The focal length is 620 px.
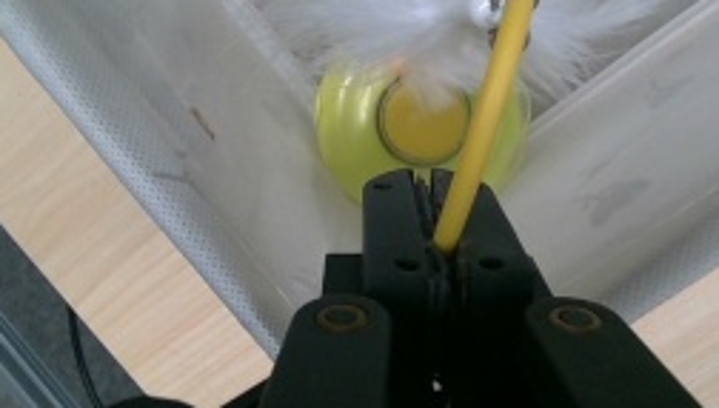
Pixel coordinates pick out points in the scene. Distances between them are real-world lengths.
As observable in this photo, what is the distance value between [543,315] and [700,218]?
0.220ft

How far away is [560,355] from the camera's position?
0.07 metres

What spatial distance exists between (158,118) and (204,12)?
128 millimetres

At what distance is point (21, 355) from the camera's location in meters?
1.12

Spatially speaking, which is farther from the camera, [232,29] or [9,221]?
[9,221]

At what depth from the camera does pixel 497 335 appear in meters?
0.08

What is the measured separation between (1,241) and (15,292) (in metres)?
0.09

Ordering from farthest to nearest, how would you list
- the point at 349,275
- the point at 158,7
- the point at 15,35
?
the point at 158,7 → the point at 15,35 → the point at 349,275

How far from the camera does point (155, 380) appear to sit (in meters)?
0.36

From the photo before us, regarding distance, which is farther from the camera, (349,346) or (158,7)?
(158,7)

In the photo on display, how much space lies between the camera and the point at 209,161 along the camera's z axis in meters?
0.15

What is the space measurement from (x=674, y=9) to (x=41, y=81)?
26.1 centimetres

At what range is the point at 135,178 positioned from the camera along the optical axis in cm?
12.2

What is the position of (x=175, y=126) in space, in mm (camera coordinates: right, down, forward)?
(-43, -18, 147)

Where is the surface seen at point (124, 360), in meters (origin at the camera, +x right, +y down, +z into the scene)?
(-0.135, 0.090, 0.358)

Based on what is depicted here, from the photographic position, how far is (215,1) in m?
0.29

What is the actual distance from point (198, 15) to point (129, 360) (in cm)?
21.1

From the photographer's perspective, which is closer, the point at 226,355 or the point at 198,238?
the point at 198,238

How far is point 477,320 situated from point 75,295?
324 mm

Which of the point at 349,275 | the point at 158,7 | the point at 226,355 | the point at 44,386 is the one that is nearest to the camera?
the point at 349,275

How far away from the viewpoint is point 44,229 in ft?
1.14

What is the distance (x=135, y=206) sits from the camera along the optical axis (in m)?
0.33

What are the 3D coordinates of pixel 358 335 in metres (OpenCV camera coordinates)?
(0.000, 0.015, 0.071)
